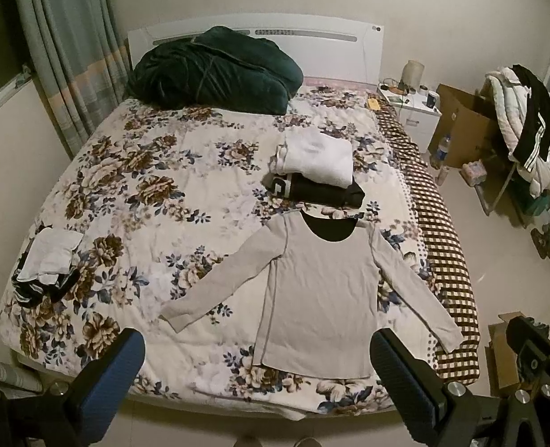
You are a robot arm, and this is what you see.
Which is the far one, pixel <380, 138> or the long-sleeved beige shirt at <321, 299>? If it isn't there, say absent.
pixel <380, 138>

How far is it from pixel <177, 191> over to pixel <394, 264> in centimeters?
approx. 72.3 cm

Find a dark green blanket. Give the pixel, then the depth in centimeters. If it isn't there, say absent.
<213, 71>, 112.8 cm

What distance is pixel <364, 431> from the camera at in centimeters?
approx. 74.7 cm

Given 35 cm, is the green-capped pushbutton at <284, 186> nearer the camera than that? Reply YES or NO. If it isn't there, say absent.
absent

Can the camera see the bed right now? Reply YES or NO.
YES

